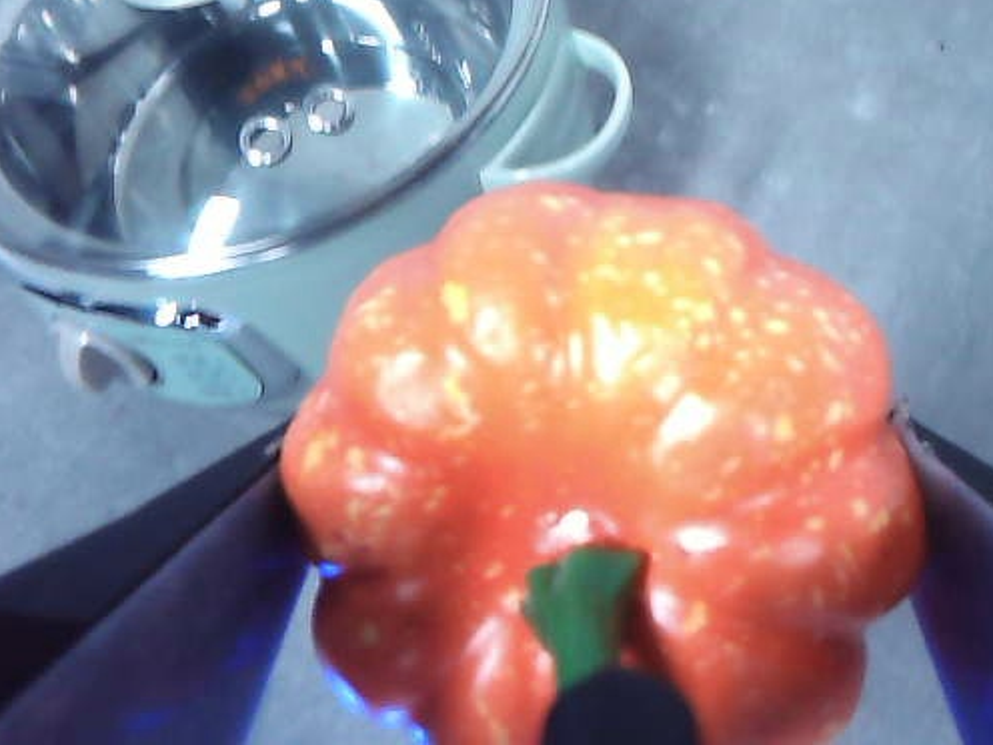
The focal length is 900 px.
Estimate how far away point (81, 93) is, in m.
0.408
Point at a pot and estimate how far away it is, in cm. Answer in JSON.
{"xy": [191, 305], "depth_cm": 29.6}
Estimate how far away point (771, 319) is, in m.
0.096
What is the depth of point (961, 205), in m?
0.425
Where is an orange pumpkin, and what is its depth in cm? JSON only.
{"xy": [609, 467], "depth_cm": 8.9}
